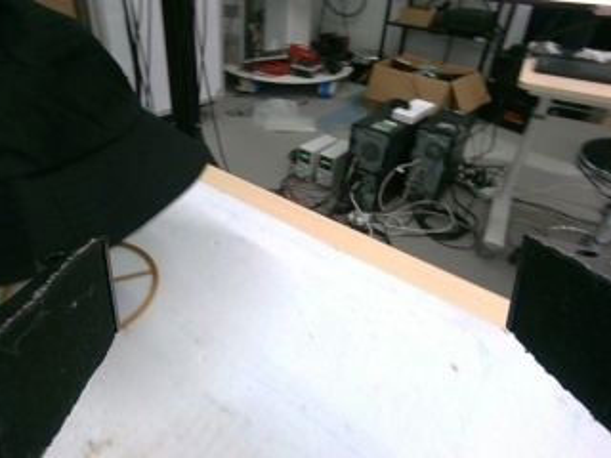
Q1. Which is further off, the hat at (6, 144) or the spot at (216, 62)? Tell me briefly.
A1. The spot at (216, 62) is the farther one.

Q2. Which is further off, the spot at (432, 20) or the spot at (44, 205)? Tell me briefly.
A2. The spot at (432, 20) is the farther one.

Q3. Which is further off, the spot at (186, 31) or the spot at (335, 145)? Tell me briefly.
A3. The spot at (335, 145) is the farther one.

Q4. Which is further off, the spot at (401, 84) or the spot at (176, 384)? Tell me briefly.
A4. The spot at (401, 84) is the farther one.

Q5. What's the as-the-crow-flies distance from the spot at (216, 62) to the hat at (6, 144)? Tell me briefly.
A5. It comes to 2.38 metres.

